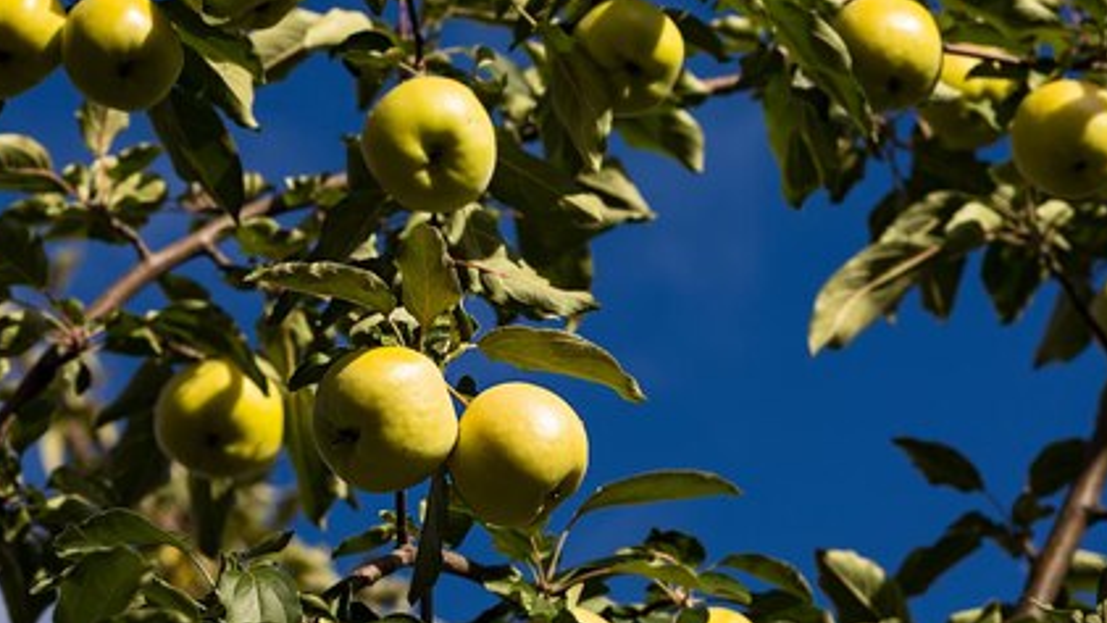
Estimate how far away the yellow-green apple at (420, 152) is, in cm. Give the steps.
Endpoints: (428, 74), (428, 213)
Actual span ≈ 19.9 cm
Span in the image = 213 − 74 = 139 px
Focal length ≈ 1910 px
Depth = focal length × actual span / span in the image = 1910 × 19.9 / 139 = 273.4 cm
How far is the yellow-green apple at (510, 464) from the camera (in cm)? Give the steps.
Endpoints: (520, 381), (521, 529)
Actual span ≈ 18.5 cm
Span in the image = √((521 − 520)² + (529 − 381)²) = 148 px
Depth = focal length × actual span / span in the image = 1910 × 18.5 / 148 = 238.8 cm
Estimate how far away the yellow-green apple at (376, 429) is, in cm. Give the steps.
Endpoints: (385, 345), (385, 493)
Actual span ≈ 18.1 cm
Span in the image = 493 − 345 = 148 px
Depth = focal length × actual span / span in the image = 1910 × 18.1 / 148 = 233.6 cm
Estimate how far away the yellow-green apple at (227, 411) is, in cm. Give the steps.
Endpoints: (154, 419), (285, 419)
Actual span ≈ 24.7 cm
Span in the image = 285 − 154 = 131 px
Depth = focal length × actual span / span in the image = 1910 × 24.7 / 131 = 360.1 cm
